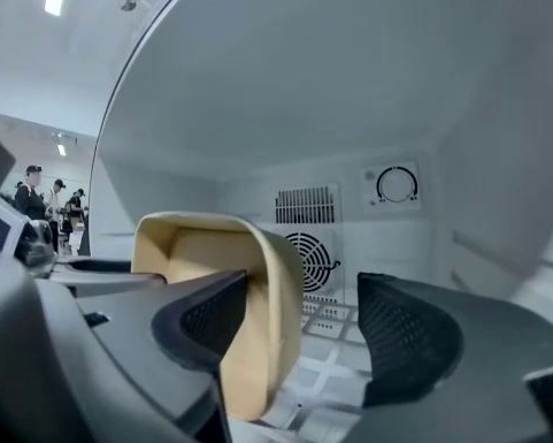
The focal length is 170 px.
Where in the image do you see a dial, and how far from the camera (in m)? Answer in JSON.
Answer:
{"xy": [397, 186], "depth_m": 0.168}

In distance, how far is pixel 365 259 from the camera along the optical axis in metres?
0.195

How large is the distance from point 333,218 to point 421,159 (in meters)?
0.128

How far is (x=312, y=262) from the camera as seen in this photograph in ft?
0.751

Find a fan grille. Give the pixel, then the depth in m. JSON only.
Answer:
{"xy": [309, 258], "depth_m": 0.231}

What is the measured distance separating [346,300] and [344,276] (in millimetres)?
33

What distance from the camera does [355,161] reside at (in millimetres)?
190

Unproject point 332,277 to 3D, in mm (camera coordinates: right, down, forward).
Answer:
(71, 74, 216)

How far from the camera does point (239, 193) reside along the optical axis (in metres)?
0.288

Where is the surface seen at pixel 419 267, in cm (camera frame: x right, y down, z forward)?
(15.8, 5.9, 16.0)

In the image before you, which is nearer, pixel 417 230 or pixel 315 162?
pixel 417 230

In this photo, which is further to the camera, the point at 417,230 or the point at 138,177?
the point at 138,177

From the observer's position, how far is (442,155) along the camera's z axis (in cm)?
12.6

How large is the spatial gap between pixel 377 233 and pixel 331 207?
0.065 metres

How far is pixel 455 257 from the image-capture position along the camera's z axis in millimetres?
118

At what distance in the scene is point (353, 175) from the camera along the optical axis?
195mm

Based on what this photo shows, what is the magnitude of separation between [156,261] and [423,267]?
0.276 m

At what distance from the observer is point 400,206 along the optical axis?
0.168 metres

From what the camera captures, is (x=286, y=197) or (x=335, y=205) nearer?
(x=335, y=205)
